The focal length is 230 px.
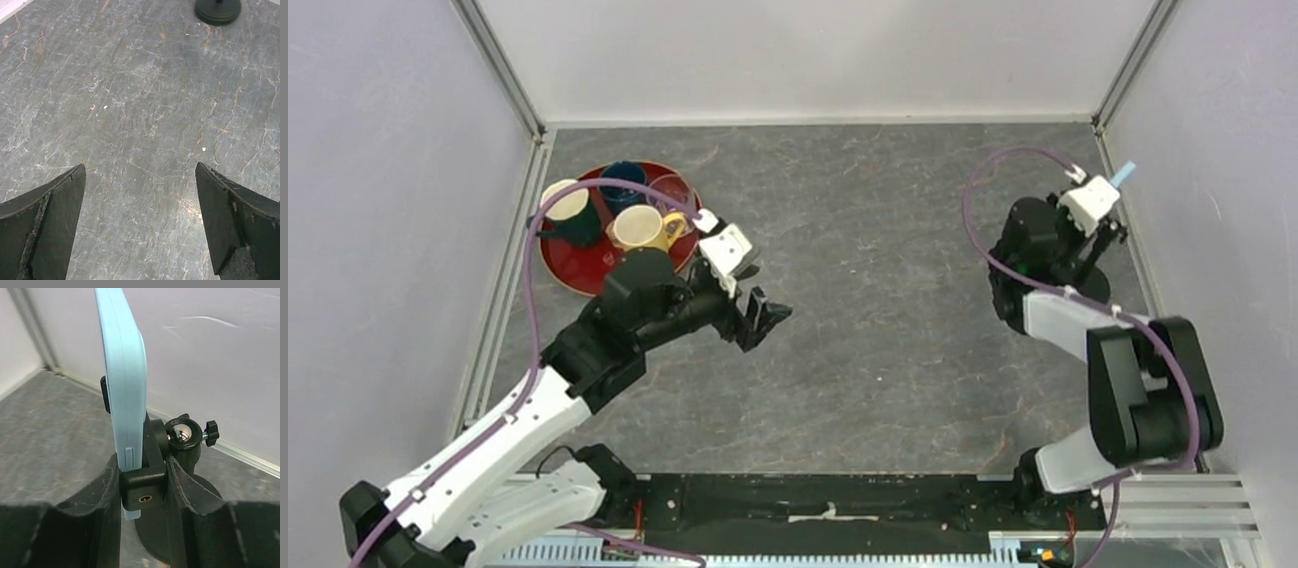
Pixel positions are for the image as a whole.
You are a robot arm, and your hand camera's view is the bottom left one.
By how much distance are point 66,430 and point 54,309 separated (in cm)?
21.7

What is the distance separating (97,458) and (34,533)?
12.73 inches

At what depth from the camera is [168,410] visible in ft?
1.310

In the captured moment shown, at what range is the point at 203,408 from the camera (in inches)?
14.07

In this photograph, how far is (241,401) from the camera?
1.013 feet

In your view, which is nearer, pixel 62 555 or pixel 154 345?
pixel 62 555

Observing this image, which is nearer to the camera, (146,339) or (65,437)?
(146,339)

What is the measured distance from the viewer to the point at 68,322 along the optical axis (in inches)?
16.15

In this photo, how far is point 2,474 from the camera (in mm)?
345

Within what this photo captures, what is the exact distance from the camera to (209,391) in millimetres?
330

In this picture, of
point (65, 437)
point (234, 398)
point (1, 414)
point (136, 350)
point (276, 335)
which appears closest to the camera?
point (136, 350)

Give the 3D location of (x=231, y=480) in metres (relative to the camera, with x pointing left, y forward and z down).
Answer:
(-0.129, 0.313, 0.073)

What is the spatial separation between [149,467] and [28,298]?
1.479 ft

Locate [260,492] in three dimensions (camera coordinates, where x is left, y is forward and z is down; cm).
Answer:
(-16.2, 29.9, 8.7)

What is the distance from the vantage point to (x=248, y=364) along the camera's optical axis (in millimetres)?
269

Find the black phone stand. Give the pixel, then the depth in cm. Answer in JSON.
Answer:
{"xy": [185, 438], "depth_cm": 16.5}

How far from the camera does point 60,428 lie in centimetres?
39.3

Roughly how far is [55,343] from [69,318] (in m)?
0.095
